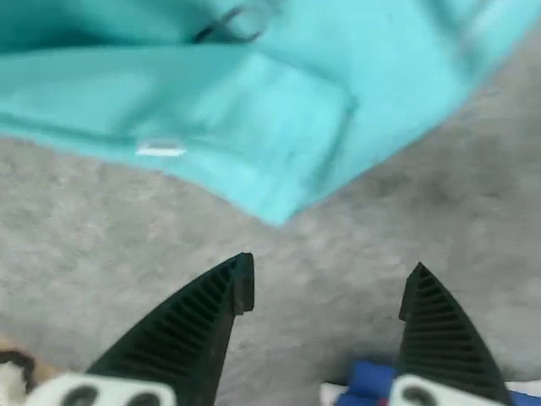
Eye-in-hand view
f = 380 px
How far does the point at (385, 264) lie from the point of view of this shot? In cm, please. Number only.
18.3
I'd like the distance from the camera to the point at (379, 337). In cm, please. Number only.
20.6
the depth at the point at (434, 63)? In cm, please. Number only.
13.7
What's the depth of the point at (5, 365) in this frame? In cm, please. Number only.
23.6
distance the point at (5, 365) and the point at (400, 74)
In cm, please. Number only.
27.8
